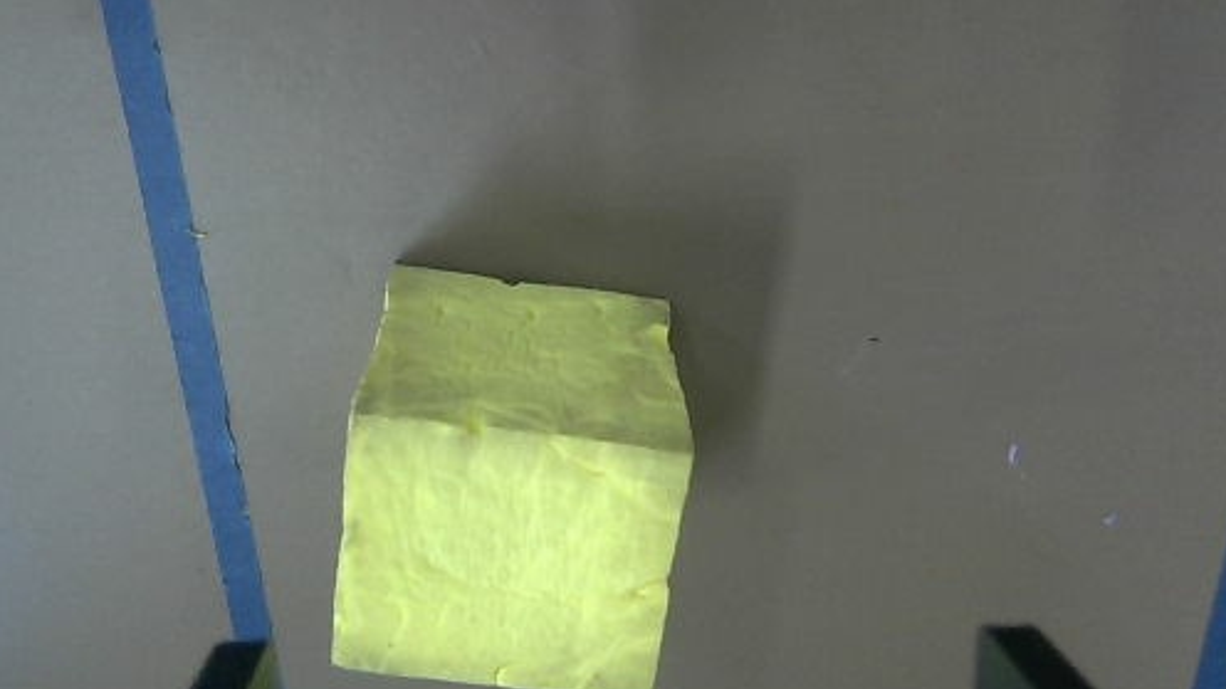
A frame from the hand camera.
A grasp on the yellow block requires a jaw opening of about 6.0 cm.
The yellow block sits 20.1 cm from the camera.
